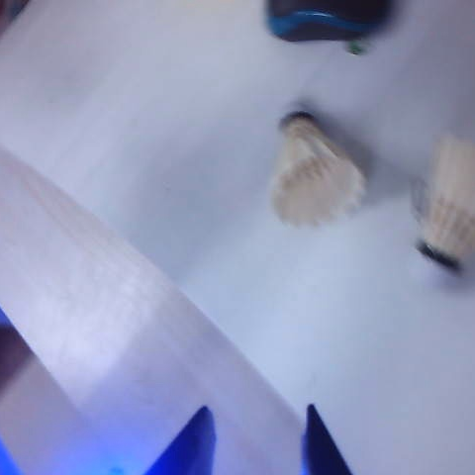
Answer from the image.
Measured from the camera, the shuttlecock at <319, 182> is 32 cm away.
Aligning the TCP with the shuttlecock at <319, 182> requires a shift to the right.
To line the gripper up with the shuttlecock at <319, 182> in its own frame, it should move 2 cm to the right and 5 cm down.
